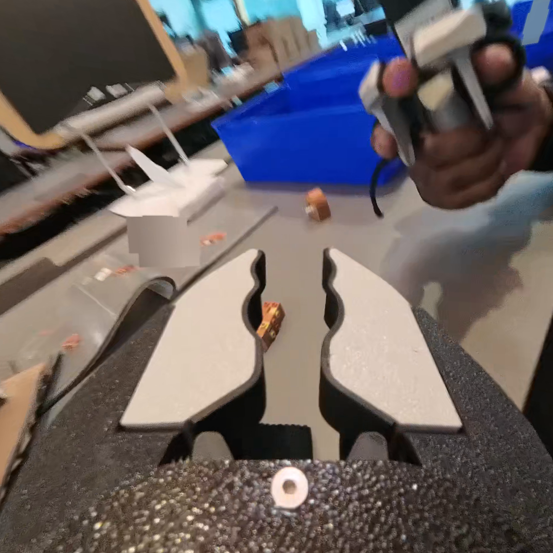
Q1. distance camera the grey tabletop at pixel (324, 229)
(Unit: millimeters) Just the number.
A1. 363

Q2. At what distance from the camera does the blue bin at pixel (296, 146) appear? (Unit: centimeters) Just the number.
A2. 42.7

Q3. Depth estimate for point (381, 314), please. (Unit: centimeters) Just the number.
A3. 8.9

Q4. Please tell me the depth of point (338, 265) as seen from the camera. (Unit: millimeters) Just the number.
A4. 112

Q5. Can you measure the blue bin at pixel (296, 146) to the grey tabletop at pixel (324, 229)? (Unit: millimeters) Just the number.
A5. 143

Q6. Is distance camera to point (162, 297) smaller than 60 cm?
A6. Yes.

